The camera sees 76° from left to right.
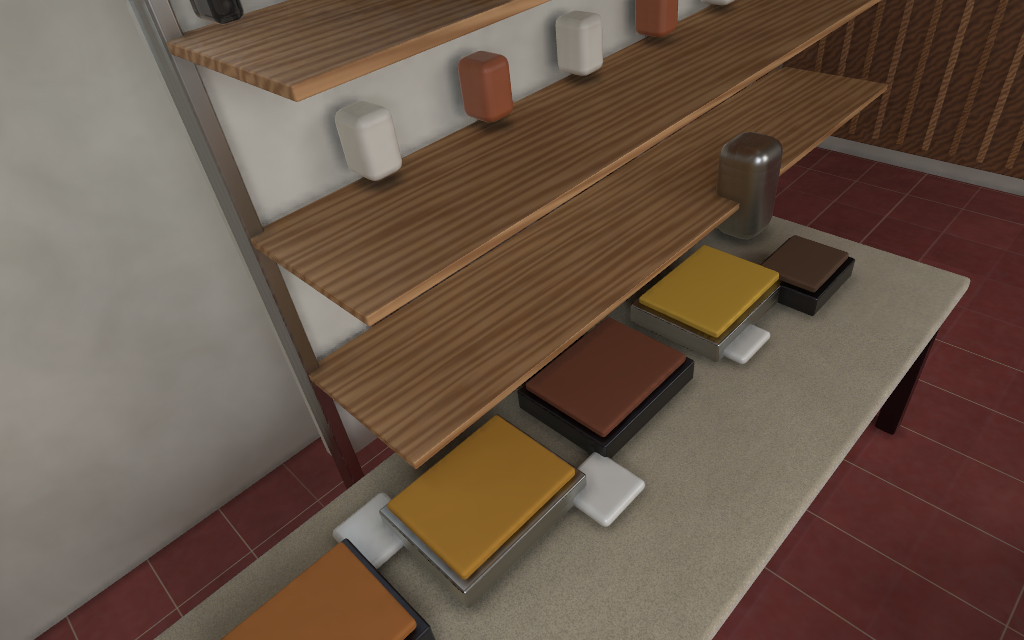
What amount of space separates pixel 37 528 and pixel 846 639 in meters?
2.827

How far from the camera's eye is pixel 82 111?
193.8 centimetres

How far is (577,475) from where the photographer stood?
69.40 inches

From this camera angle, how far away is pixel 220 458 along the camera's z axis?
109.28 inches

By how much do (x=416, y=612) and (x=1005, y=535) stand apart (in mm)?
2209

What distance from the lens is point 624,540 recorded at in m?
1.689

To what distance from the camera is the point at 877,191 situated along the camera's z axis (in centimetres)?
425.3

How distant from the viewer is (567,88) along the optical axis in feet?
7.490

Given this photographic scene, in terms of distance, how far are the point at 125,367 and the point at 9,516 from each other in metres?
0.620

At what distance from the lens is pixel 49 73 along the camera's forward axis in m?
1.847

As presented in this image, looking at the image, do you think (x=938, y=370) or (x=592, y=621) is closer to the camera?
(x=592, y=621)

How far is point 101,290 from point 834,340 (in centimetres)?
243.0

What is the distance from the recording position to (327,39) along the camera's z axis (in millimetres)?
1275

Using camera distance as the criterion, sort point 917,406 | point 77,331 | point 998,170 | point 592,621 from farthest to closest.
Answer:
point 998,170 > point 917,406 > point 77,331 > point 592,621

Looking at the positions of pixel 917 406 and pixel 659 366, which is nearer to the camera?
pixel 659 366

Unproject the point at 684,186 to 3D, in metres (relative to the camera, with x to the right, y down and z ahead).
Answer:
(0.702, -0.543, 2.667)

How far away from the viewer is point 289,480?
295.1cm

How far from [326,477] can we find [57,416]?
42.37 inches

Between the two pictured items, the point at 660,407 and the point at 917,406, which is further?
the point at 917,406

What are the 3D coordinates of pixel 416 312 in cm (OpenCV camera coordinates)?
(-32.3, -2.5, 221.7)

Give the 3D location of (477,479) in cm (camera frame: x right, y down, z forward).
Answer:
(-9.2, 42.6, 175.1)

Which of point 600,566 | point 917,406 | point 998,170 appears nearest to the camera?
point 600,566

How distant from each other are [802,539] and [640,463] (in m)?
1.033
